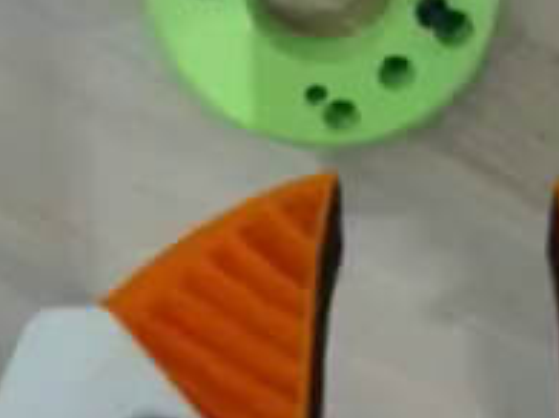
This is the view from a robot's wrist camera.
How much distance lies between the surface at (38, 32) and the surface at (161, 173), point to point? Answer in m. 0.052 m
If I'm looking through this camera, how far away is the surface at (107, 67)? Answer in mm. 295 mm
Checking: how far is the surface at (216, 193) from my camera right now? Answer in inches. 12.3 in
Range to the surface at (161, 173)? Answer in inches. 12.2 in
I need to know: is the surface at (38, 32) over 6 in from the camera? Yep
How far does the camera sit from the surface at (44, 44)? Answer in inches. 11.6 in
